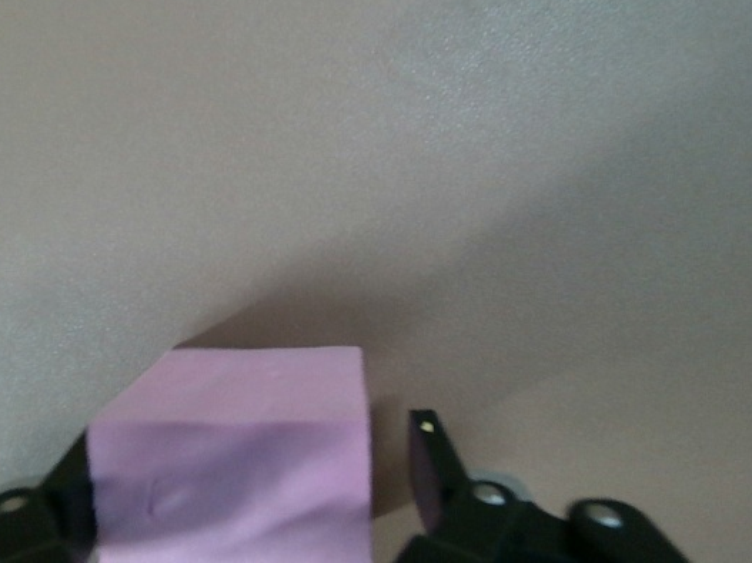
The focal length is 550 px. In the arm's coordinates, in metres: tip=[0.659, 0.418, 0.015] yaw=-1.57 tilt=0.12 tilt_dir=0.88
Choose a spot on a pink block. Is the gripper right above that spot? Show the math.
Pink block: at (230, 456)
Spot straight below the gripper: (267, 423)
Offset right in the picture ≈ -0.001 m
Offset up in the picture ≈ 0.010 m, after correcting for the viewing angle (in raw pixels, the point is below the landing spot)
Picture right, in the arm's axes = (cos(yaw), sin(yaw)) = (cos(-1.57), sin(-1.57)) = (0.001, -1.000)
Picture up, in the arm's axes = (-sin(yaw), cos(yaw)) = (1.000, 0.001)
Move = offset right × picture right + offset up × picture up = -0.001 × (0.001, -1.000) + 0.010 × (1.000, 0.001) = (0.010, 0.001) m
Target = tip + move = (0.659, 0.418) + (0.010, 0.001) = (0.669, 0.419) m
Distance to move = √(0.010² + 0.001²) = 0.010 m
Lined up (within 0.02 m)? 0.010 < 0.02, so yes
